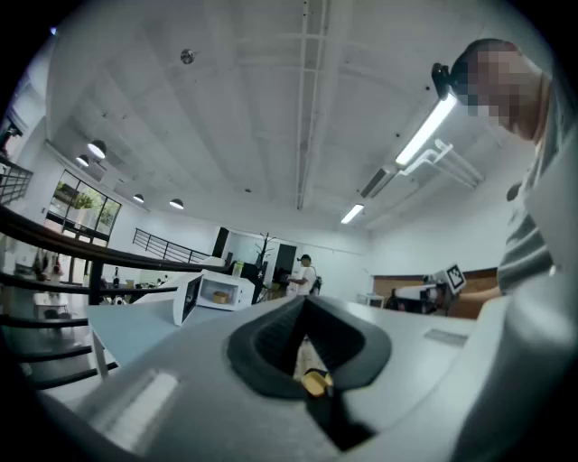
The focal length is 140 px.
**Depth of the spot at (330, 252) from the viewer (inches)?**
Around 192.4 inches.

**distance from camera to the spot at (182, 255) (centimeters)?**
473.2 centimeters.

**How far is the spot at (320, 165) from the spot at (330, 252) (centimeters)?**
Roughly 306.3 centimeters in a straight line.

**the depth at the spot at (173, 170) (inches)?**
Depth: 155.2 inches.

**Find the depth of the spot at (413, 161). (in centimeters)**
Around 152.7 centimeters.

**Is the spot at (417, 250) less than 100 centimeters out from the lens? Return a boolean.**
False

